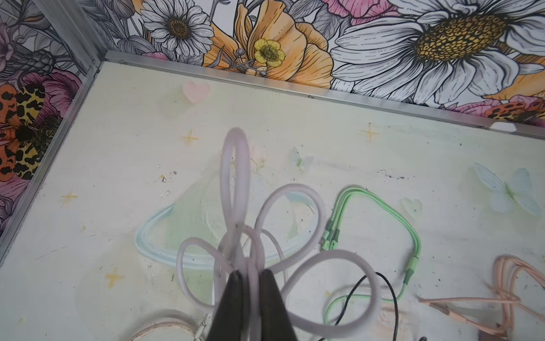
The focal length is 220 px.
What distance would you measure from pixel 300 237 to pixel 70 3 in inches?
20.77

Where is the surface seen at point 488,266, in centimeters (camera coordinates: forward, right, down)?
(38.3, 32.5, 13.4)

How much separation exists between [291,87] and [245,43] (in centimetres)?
12.1

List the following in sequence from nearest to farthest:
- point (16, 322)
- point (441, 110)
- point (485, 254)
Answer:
point (16, 322) → point (485, 254) → point (441, 110)

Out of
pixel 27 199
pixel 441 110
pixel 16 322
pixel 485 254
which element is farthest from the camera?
pixel 441 110

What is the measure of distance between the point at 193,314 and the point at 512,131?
0.664 m

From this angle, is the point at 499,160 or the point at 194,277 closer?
the point at 194,277

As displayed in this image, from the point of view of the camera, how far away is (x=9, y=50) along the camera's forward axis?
0.925 feet

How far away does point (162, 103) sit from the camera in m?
0.387

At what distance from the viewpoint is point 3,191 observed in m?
0.309

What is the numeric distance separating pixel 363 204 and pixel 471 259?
0.175 metres

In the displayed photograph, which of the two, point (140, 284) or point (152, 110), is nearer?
point (140, 284)

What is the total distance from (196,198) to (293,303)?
19.7 centimetres

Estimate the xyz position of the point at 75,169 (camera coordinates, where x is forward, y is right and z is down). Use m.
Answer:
(0.328, -0.314, -0.002)

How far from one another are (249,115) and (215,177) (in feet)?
0.411

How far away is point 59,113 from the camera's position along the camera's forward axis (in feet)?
1.263

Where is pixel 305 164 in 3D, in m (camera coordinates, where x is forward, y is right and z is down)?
(0.391, 0.053, -0.010)

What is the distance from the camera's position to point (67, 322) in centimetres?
27.0

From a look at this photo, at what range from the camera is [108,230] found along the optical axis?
310 millimetres

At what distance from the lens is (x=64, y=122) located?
371 millimetres

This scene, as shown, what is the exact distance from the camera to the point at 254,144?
15.32 inches

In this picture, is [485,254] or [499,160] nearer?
[485,254]

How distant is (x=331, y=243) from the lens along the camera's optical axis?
351 millimetres
